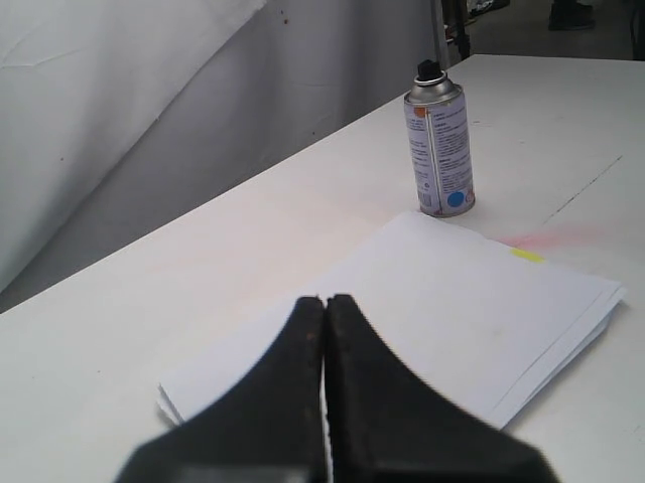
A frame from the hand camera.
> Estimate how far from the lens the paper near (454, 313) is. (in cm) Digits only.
40.9
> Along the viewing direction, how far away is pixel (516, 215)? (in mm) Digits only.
510
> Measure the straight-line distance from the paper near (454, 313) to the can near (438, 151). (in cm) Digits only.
16.9
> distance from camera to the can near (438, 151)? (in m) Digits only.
0.496
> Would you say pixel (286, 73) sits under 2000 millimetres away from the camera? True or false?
True
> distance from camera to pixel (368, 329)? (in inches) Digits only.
3.9
